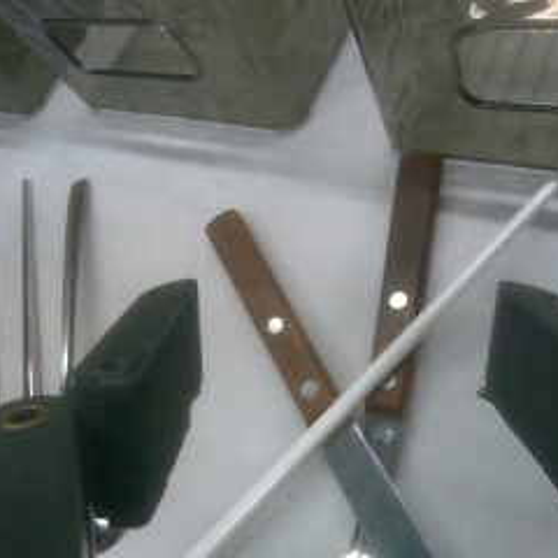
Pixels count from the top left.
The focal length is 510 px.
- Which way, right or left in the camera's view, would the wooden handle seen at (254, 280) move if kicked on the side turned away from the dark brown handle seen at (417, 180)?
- right
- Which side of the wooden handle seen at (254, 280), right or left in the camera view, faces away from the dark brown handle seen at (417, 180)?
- left
